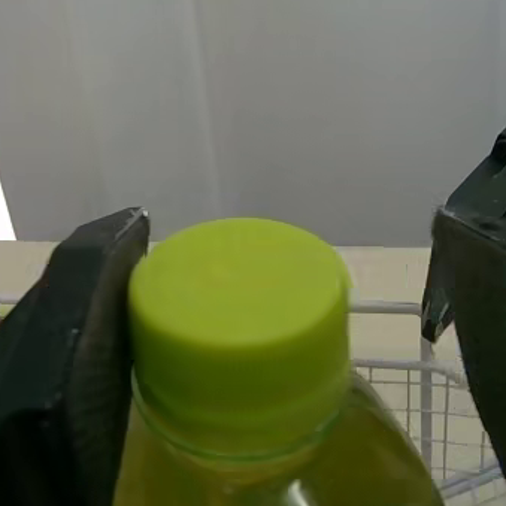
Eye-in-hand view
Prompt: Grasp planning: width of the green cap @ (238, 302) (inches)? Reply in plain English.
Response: roughly 1.2 inches

